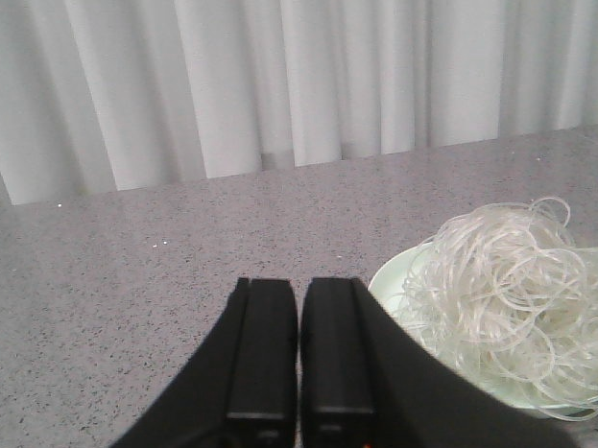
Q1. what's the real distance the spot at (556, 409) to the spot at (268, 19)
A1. Roughly 554 mm in a straight line.

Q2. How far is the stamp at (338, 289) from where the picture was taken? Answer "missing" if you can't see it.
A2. missing

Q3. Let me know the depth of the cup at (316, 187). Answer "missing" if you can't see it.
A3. missing

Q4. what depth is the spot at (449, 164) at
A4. About 634 mm.

